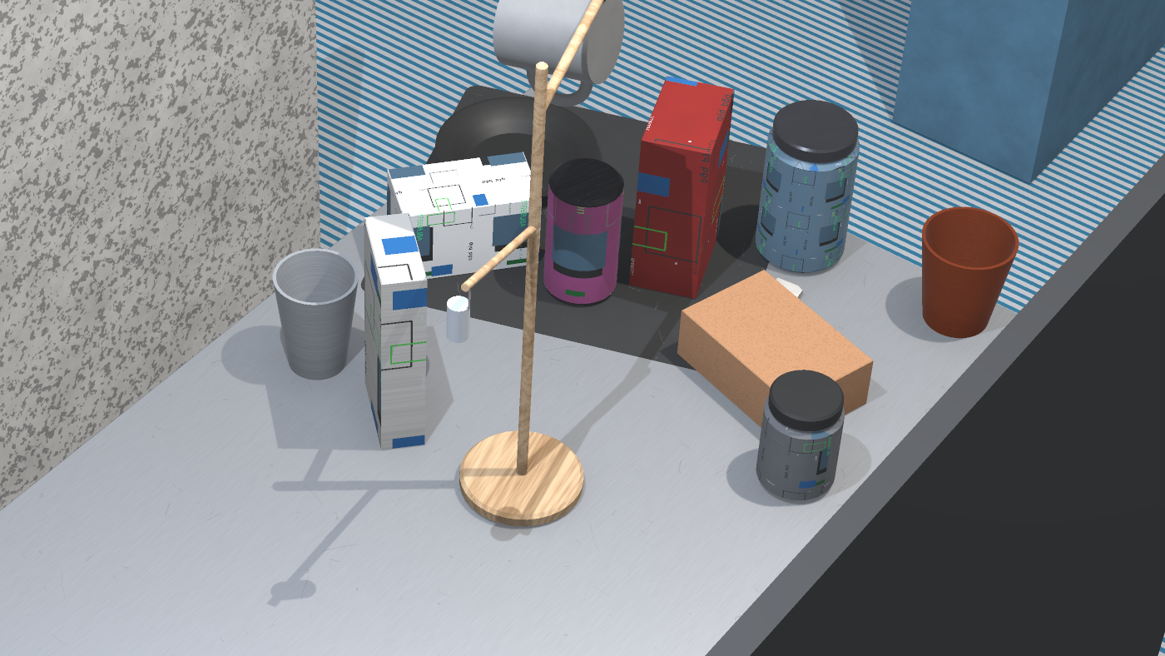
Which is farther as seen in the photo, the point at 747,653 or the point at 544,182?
the point at 544,182

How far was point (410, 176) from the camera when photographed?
240.2cm

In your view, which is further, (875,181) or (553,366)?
(875,181)

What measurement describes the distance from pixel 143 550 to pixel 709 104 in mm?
629

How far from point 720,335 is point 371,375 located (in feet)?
0.989

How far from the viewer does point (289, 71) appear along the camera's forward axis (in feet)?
9.217

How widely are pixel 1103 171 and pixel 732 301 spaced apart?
1.509 meters

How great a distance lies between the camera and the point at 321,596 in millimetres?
2132

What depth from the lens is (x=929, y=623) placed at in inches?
71.20

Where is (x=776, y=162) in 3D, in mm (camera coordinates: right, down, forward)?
(173, -147, 2379)

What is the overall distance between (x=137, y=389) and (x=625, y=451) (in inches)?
29.80

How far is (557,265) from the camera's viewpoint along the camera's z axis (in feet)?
7.799

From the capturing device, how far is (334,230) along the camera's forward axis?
3.538 m

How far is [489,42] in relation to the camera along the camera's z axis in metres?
3.862

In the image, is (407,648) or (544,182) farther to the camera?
(544,182)

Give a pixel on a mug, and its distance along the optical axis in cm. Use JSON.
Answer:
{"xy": [551, 36], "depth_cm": 203.6}

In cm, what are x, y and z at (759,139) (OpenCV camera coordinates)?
(24.6, -26.2, 372.7)

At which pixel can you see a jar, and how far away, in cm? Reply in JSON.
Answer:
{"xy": [807, 186], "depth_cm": 237.5}

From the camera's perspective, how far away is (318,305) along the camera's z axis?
2.243m
